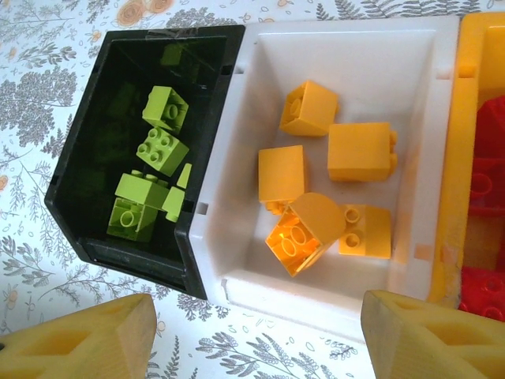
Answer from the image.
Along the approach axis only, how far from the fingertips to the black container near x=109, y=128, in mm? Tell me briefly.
About 175mm.

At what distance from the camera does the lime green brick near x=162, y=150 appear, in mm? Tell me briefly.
I'd say 265mm.

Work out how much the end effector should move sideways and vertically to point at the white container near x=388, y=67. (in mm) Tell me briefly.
The offset is 83mm right and 60mm up.

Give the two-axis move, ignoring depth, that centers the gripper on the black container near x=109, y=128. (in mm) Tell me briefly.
Correction is 117mm left and 12mm up.

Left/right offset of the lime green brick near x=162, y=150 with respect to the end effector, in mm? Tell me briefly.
Roughly 79mm left.

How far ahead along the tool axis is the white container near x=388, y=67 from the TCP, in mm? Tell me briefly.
I'd say 134mm.

